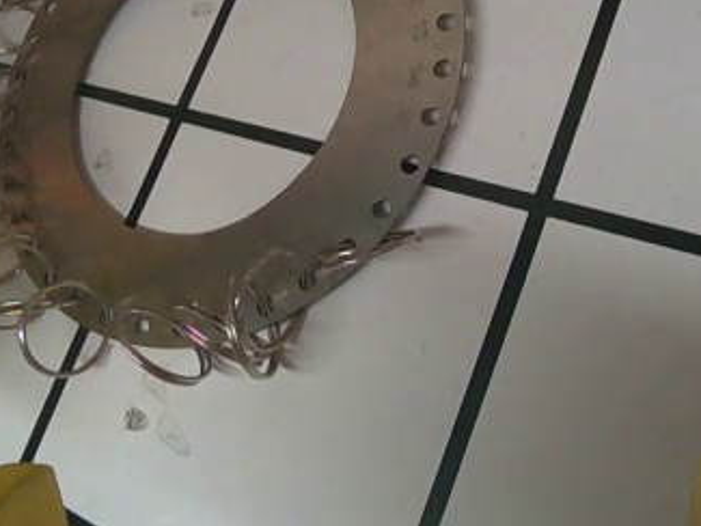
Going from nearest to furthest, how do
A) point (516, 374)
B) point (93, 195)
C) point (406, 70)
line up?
1. point (516, 374)
2. point (406, 70)
3. point (93, 195)

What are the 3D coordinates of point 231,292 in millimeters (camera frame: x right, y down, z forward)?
(-27, 6, 195)

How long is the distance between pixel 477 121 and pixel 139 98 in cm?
9.6

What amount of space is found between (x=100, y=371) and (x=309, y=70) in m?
0.089

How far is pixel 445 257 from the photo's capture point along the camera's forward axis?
0.588ft

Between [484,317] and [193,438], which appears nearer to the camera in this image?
[484,317]

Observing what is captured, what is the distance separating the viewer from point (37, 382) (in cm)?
21.5

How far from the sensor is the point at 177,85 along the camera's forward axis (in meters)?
0.223

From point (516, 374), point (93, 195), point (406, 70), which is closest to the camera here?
point (516, 374)

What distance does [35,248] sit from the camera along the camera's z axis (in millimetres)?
223

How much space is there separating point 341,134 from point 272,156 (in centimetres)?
2.0

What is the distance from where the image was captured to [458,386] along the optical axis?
0.171 metres

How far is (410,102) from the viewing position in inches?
7.44

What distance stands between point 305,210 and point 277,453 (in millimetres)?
53

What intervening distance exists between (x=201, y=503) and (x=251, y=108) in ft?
0.306

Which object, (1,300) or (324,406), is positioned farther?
(1,300)

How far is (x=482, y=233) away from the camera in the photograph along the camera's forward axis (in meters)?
0.178

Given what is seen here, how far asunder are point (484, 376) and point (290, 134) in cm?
7.5

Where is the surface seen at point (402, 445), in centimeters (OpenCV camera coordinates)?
(1.0, 3.6, 17.3)

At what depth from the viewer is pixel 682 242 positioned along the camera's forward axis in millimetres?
161

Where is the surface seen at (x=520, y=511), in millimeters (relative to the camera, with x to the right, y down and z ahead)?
(31, 46, 160)

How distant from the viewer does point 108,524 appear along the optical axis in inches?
7.71

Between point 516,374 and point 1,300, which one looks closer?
point 516,374
